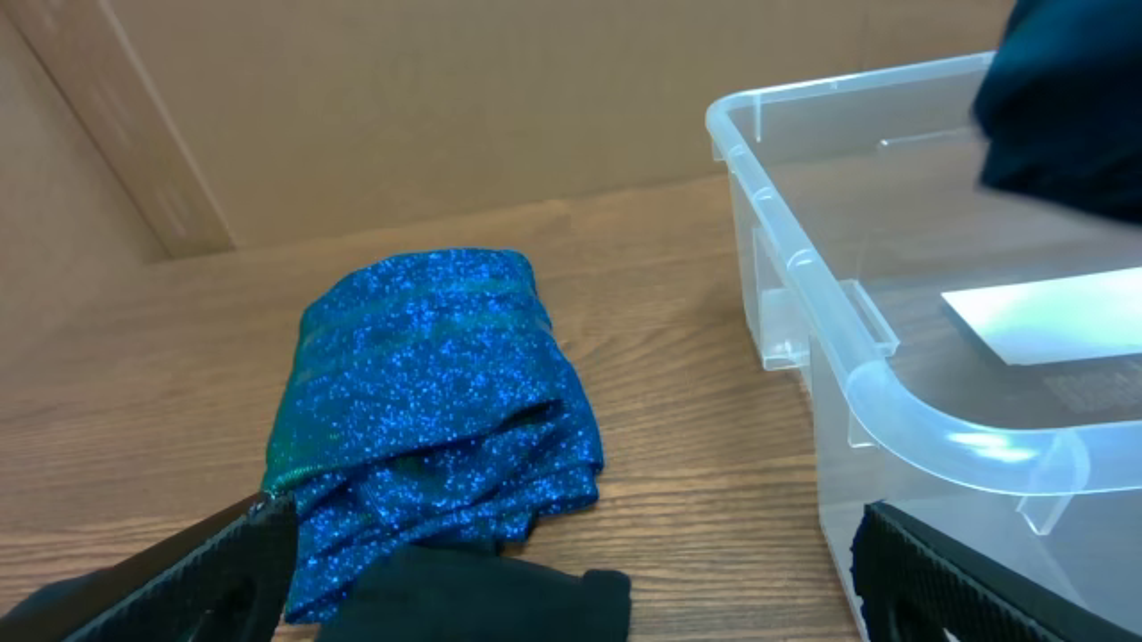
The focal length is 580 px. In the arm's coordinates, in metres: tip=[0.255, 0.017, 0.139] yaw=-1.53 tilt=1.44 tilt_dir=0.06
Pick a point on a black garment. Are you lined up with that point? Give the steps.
Black garment: at (484, 598)
Going straight down, the gripper lands: below the picture
Offset right in the picture ≈ -0.054 m
Offset up in the picture ≈ 0.065 m
Picture right, in the arm's axes = (cos(yaw), sin(yaw)) = (cos(-1.53), sin(-1.53)) = (0.041, -0.999)
Picture up, in the arm's axes = (-sin(yaw), cos(yaw)) = (0.999, 0.041)
Move = offset right × picture right + offset up × picture up = -0.054 × (0.041, -0.999) + 0.065 × (0.999, 0.041) = (0.063, 0.057) m
New position = tip + move = (0.255, 0.017) + (0.063, 0.057) = (0.318, 0.074) m
Distance to move = √(0.063² + 0.057²) = 0.085 m
Lined up (within 0.02 m)? 0.085 ≥ 0.02, so no
